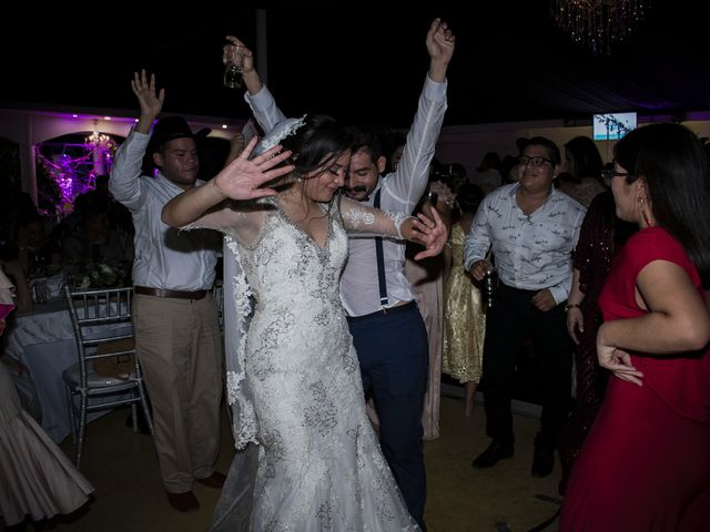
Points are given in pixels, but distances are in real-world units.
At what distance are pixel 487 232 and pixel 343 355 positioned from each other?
1790 mm

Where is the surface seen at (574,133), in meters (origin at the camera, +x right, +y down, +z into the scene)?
(4.98, -3.02, 14.62)

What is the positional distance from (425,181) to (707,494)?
1.49 m

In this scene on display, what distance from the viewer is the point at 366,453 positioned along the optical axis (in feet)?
7.73

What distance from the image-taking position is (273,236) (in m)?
2.14

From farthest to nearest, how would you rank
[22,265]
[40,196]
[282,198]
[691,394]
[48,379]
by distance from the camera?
1. [40,196]
2. [22,265]
3. [48,379]
4. [282,198]
5. [691,394]

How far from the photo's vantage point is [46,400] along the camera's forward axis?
13.3ft

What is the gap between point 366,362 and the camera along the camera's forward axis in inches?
103

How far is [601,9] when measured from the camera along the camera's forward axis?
6.04 m

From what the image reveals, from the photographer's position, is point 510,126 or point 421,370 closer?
point 421,370

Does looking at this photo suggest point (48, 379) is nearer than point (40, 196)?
Yes

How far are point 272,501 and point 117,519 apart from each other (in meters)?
1.42

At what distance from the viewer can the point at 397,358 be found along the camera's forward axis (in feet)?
8.48

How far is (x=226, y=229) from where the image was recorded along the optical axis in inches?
84.7

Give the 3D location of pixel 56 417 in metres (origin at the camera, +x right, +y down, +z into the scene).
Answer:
(-1.91, 0.97, 4.11)

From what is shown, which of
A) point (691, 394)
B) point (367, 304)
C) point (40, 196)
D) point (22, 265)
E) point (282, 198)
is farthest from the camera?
point (40, 196)

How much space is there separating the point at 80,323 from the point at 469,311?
2.56 meters

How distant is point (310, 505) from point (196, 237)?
5.40ft

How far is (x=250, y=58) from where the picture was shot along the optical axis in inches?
113

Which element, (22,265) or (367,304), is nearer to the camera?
(367,304)

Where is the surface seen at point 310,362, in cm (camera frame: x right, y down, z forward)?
(-15, 33, 218)

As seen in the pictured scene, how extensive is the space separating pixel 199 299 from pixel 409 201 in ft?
4.28

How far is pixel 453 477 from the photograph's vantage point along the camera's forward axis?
11.8ft
